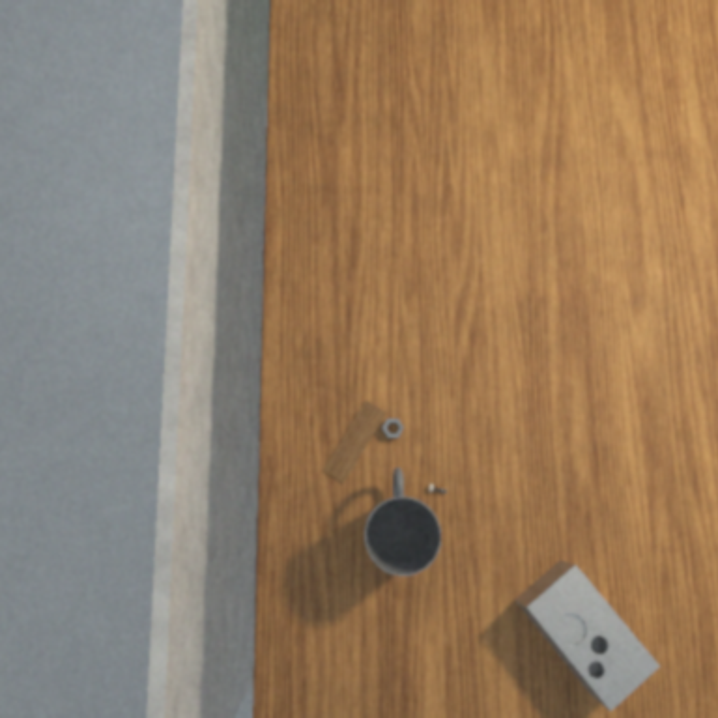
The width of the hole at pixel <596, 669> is 2.0cm.
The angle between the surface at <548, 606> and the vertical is 89 deg.
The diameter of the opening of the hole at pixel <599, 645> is 2.2cm.
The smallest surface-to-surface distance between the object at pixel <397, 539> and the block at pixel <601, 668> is 13.4cm.
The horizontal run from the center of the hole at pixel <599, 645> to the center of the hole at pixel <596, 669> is 2.9cm.
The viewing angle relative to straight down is 11 deg.
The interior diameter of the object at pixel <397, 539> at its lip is 8.9cm.
